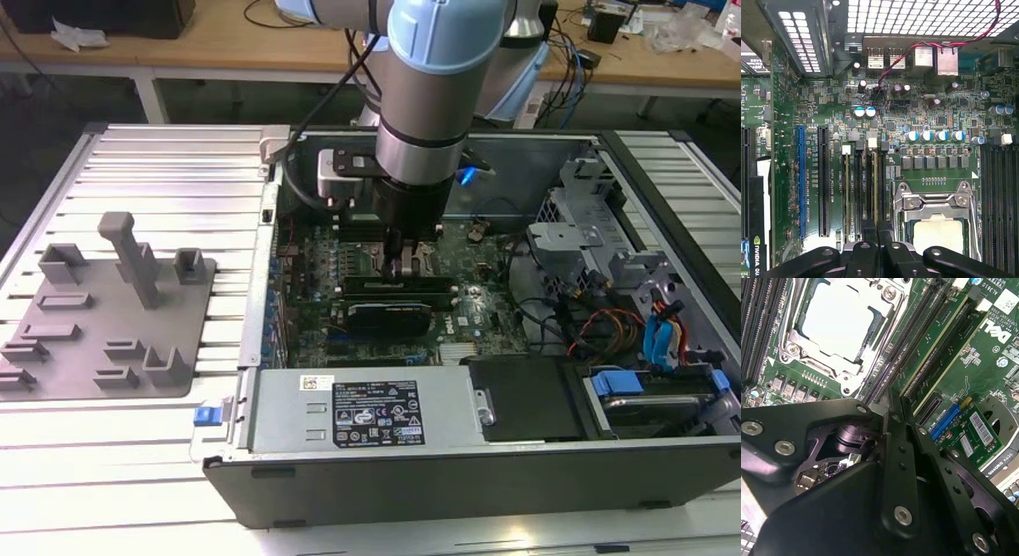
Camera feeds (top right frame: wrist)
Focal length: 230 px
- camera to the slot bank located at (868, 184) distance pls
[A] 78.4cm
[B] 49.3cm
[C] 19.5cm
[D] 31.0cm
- [C]
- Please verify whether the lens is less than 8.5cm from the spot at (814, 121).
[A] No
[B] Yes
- [A]
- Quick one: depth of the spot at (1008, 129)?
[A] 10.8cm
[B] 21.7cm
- [B]
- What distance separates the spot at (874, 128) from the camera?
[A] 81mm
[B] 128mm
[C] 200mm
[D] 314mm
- [C]
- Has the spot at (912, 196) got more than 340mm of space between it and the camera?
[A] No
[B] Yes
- [A]
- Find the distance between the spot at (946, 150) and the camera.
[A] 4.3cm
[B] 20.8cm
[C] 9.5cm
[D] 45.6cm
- [B]
